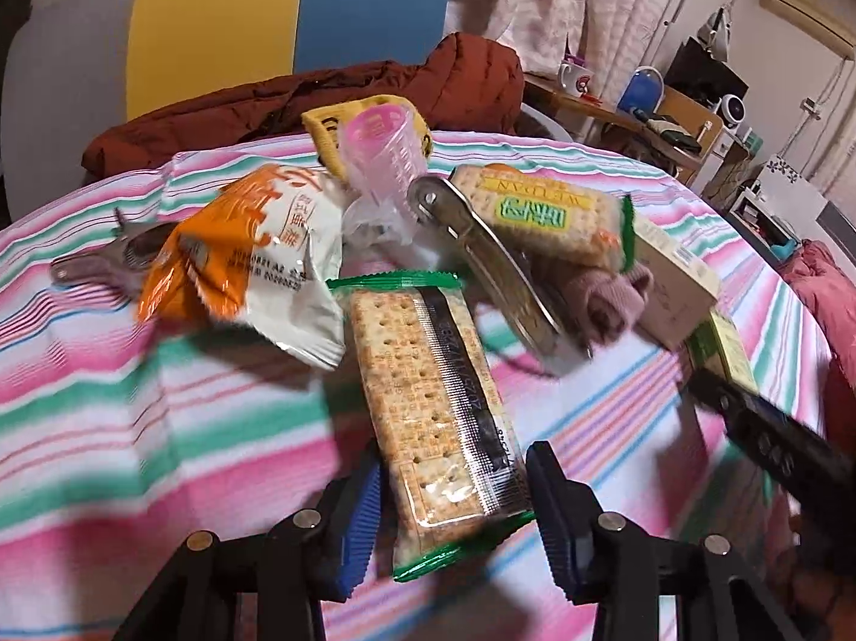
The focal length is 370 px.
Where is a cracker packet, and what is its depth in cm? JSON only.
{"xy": [444, 431], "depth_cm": 10.9}
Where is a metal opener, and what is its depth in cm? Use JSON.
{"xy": [437, 202], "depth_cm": 15.1}
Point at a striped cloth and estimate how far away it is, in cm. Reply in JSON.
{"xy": [219, 458], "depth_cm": 10.5}
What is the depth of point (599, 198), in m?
0.17
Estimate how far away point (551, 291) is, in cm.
17.2
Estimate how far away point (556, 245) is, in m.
0.16
